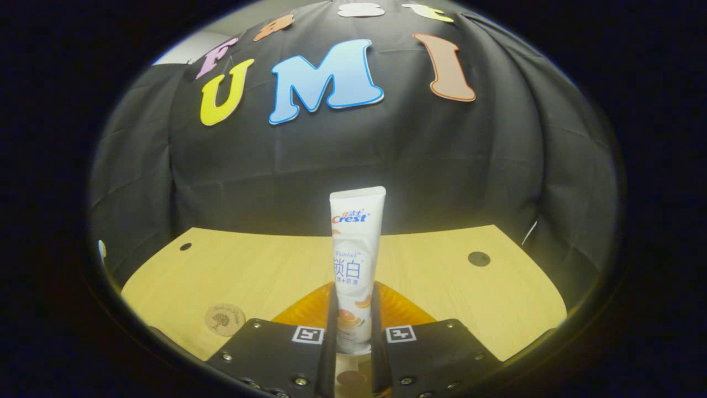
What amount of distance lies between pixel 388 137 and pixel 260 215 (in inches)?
19.12

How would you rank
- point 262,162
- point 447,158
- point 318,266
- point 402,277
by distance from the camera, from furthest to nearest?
point 262,162 → point 447,158 → point 318,266 → point 402,277

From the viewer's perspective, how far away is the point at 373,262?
0.377 feet

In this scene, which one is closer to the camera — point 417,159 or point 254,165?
point 417,159

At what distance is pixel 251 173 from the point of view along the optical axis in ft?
1.657

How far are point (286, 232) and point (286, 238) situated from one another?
0.075 metres

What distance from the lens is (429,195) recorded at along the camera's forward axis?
46.4 centimetres

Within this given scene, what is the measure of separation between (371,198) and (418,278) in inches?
10.74

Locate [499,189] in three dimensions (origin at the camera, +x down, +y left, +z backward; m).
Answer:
(-0.051, -0.453, -0.422)

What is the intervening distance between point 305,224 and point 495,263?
53.8cm

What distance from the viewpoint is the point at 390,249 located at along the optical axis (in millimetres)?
408

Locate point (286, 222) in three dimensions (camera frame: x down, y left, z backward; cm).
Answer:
(6.9, 21.8, -54.5)

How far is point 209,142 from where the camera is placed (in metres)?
0.487

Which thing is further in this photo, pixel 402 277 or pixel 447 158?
pixel 447 158

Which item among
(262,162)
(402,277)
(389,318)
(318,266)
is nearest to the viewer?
(389,318)

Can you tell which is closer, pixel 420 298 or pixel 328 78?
pixel 420 298

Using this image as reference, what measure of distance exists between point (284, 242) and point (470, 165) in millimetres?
581

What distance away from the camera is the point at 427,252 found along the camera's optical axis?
0.376 meters

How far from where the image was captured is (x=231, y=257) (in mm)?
377

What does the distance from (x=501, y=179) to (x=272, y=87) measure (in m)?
0.797

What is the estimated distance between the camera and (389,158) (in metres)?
0.442

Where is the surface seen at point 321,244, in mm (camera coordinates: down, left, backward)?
(121, 88, -455)

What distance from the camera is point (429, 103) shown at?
368 millimetres
